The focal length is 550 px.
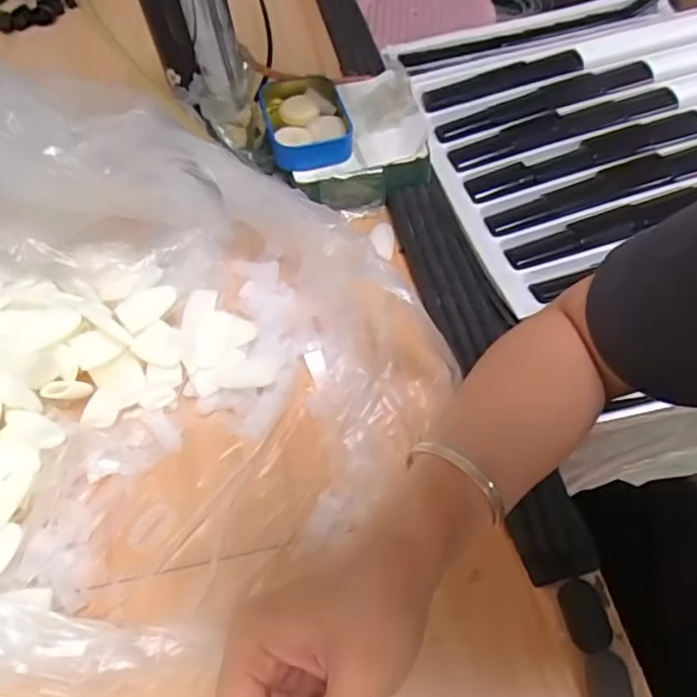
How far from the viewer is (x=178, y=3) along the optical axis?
40.3cm

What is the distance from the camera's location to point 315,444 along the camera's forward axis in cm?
36.7

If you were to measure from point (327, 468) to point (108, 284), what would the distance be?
219 millimetres

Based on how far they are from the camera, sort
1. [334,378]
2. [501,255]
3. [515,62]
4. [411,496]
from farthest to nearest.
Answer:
[515,62]
[501,255]
[334,378]
[411,496]

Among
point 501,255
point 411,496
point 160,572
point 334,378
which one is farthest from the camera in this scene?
point 501,255

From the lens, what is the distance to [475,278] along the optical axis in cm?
45.5

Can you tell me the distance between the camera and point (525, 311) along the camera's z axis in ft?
1.456

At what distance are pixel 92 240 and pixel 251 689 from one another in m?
0.343

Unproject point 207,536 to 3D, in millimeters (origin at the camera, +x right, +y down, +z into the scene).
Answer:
(-91, 121, 341)

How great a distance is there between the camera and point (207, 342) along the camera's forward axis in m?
0.398

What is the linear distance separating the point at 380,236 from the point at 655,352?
25.2cm

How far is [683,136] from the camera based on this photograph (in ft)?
1.843

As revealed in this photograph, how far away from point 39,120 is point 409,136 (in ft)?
0.969

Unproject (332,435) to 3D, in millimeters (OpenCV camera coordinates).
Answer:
(-11, 60, 369)

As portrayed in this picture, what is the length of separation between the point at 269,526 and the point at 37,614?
0.134 meters

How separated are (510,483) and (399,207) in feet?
0.849

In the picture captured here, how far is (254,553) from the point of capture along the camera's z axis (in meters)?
0.338

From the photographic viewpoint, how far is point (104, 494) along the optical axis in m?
0.360

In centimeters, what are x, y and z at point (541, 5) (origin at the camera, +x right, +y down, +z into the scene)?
(74.8, -132.2, 224.0)

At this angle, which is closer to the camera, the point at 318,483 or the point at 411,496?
the point at 411,496

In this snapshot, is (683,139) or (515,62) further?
(515,62)

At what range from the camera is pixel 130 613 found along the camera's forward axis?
0.323m

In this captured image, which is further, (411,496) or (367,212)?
(367,212)
